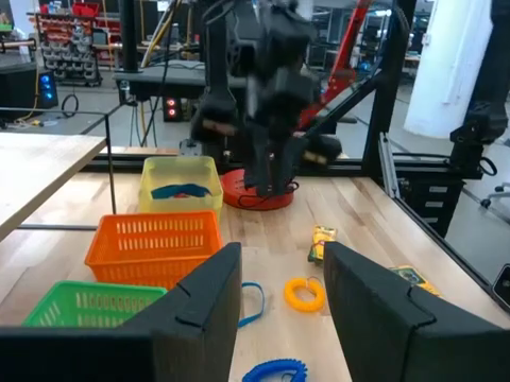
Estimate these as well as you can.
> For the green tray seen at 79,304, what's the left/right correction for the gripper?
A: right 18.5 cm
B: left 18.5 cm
B
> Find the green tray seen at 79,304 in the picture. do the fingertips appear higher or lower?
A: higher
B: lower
A
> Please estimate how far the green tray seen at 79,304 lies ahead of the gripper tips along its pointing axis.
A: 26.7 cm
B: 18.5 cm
B
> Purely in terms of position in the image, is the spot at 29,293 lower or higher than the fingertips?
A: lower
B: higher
A
